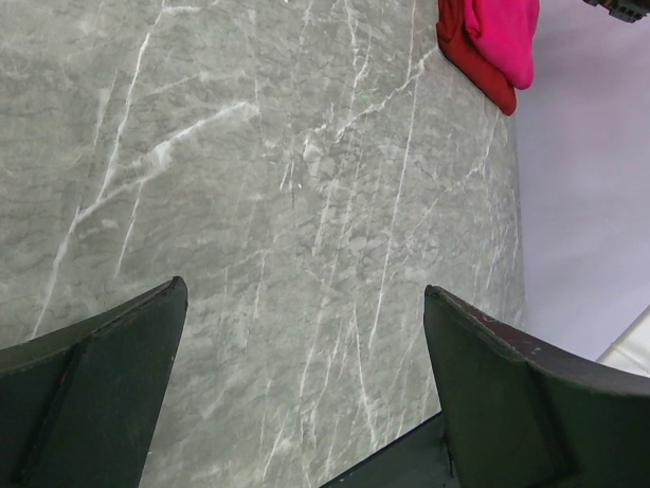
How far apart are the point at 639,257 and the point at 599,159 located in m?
0.18

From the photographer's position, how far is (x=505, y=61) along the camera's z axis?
0.62 m

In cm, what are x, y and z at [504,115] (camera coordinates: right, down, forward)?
(32.1, -22.9, 73.9)

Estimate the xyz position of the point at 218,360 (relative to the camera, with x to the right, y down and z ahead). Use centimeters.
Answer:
(-7.3, 8.0, 28.2)

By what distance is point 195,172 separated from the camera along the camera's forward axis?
10.83 inches

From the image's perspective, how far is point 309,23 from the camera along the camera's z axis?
366 mm

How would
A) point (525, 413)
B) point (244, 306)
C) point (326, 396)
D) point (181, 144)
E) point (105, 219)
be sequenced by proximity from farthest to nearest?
1. point (326, 396)
2. point (244, 306)
3. point (181, 144)
4. point (105, 219)
5. point (525, 413)

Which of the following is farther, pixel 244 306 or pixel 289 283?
pixel 289 283

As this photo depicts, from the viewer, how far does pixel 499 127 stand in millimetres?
718

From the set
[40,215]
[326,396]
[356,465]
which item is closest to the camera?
[40,215]

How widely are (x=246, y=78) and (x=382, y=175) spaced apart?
0.605 feet

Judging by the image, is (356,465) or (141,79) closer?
(141,79)

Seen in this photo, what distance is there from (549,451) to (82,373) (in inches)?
3.52

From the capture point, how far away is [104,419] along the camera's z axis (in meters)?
0.09

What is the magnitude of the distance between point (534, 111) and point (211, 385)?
2.580 feet

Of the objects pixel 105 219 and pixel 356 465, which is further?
pixel 356 465

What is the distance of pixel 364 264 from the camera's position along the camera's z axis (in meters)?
0.41

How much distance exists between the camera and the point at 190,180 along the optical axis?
271mm

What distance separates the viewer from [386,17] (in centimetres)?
46.3

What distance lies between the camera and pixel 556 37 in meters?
0.77

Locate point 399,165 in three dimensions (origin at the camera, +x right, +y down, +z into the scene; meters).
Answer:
(0.084, -0.088, 0.467)

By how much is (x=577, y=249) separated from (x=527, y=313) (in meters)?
0.15

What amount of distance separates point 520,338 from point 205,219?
8.89 inches
